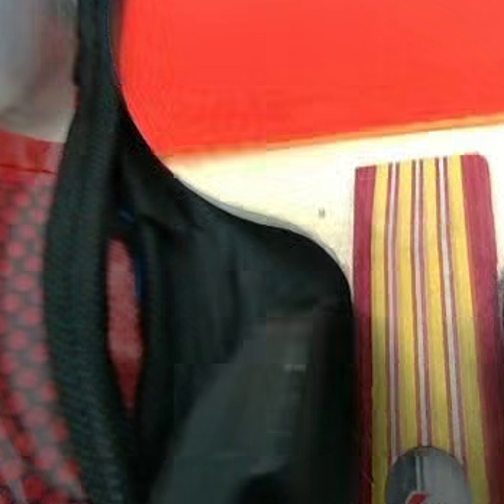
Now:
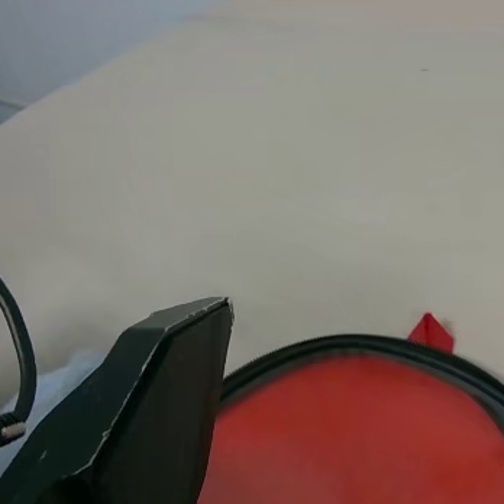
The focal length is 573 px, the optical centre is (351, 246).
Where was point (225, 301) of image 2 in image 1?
on the gripper
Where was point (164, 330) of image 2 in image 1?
on the gripper
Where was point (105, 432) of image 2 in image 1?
on the gripper
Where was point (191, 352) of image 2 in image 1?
on the gripper
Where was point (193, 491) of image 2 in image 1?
on the gripper
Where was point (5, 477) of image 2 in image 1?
on the gripper
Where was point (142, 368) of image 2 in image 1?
on the gripper
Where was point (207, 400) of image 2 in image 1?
on the gripper
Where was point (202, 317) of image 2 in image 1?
on the gripper
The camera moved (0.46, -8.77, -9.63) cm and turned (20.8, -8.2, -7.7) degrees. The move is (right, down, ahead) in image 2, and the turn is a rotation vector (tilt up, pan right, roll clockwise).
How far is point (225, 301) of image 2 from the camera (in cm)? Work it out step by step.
In image 1: it moves with the camera, so can't triangulate
Depth ~ 10.1 cm
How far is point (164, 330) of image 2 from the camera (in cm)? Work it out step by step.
In image 1: it moves with the camera, so can't triangulate
Depth ~ 7.7 cm
